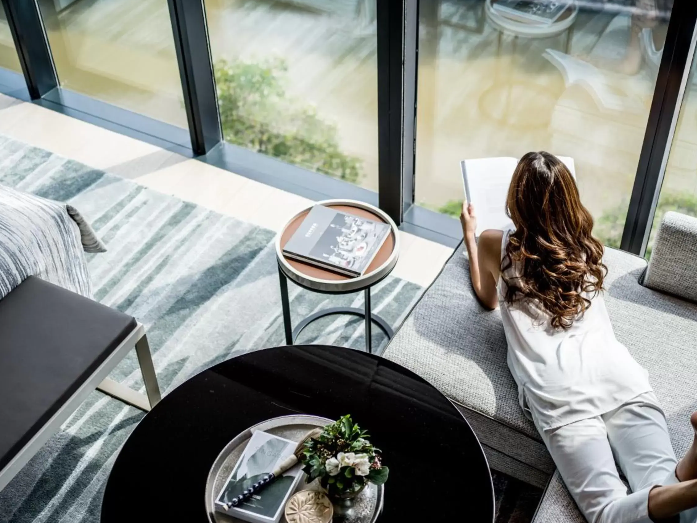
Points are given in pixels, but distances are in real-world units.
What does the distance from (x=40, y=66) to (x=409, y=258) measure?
2.31 m

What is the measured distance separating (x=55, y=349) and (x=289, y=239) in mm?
774

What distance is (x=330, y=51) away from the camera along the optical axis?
3.39 metres

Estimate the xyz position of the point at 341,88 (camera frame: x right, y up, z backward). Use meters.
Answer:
(-0.03, 0.73, -3.47)

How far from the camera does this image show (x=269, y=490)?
1.99 metres

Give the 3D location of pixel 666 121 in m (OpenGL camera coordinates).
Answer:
(1.08, 0.48, -2.74)

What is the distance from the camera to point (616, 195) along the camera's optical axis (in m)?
3.05

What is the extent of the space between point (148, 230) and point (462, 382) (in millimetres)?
1794

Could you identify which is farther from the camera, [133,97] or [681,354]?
[133,97]

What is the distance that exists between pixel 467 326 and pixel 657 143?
0.98m

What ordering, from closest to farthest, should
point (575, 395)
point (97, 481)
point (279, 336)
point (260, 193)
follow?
point (575, 395)
point (97, 481)
point (279, 336)
point (260, 193)

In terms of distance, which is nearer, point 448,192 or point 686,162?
point 686,162

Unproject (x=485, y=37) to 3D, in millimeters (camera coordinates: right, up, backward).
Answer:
(499, 817, -2968)

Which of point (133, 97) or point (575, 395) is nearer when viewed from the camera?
point (575, 395)

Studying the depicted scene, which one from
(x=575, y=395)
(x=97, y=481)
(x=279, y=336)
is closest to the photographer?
(x=575, y=395)

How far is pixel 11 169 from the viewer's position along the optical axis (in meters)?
3.93

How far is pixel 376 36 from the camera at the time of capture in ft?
10.3

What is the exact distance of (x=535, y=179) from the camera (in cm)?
226

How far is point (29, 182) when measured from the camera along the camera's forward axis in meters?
3.86

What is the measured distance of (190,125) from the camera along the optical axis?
3940 mm

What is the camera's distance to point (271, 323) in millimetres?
3160

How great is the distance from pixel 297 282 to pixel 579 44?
1273 mm

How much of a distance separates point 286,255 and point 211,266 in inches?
35.1
